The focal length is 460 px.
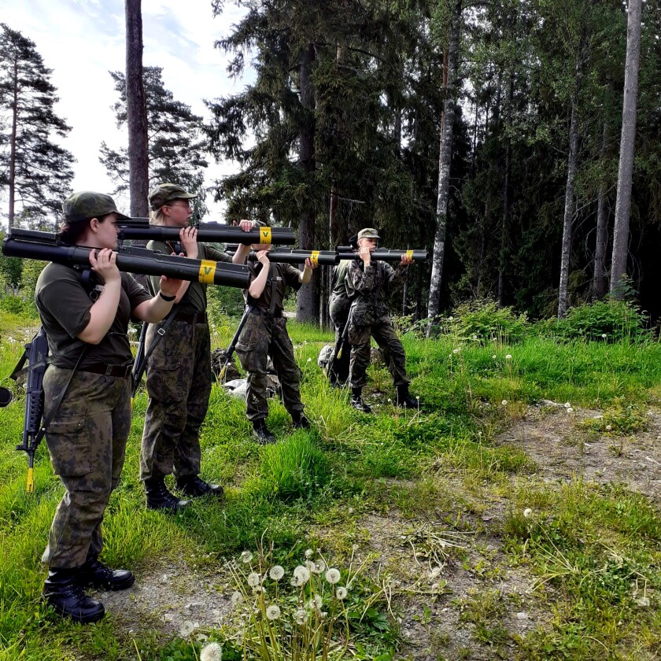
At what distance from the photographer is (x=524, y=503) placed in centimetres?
375

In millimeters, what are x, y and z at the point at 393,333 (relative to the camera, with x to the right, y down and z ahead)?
(860, 37, 6273)

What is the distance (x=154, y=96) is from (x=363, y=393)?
80.5 feet

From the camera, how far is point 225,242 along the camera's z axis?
3605 millimetres

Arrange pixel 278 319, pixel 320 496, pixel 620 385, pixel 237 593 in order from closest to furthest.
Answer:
pixel 237 593 → pixel 320 496 → pixel 278 319 → pixel 620 385

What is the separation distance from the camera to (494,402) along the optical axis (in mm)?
6367

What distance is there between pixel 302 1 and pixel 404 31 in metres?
2.94

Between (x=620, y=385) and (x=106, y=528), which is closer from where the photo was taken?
(x=106, y=528)

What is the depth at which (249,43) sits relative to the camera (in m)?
12.6

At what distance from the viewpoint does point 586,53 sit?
14.9 meters

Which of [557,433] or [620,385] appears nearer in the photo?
[557,433]

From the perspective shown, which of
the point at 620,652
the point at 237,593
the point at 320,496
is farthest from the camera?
the point at 320,496

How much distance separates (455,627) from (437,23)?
15.1 m

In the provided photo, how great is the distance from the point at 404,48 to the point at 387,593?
14196mm

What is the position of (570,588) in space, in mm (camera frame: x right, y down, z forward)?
(1461, 1576, 2818)

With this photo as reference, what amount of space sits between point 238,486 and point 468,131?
2466cm

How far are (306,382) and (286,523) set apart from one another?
3440 millimetres

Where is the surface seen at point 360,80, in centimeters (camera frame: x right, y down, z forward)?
(78, -658, 1216)

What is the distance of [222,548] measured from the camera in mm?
3215

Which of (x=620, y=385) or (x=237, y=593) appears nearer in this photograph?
(x=237, y=593)

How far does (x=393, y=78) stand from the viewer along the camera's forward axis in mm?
12258

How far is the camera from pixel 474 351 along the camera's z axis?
7.94 metres

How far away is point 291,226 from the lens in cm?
1273
